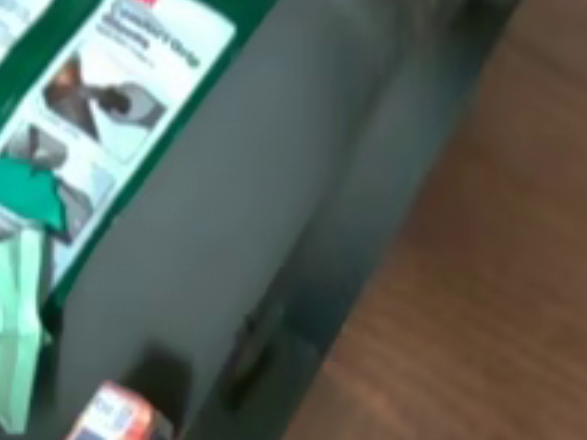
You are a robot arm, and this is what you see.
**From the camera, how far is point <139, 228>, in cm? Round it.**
45 centimeters from the camera.

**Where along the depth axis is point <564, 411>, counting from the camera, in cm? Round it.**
That's 47 centimeters.

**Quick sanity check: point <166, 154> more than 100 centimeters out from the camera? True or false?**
False.

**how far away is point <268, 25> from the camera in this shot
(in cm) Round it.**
That's 49 centimeters.

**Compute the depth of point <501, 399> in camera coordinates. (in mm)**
It's roughly 467 millimeters from the lens.

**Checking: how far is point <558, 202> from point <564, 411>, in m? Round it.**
approx 0.11 meters

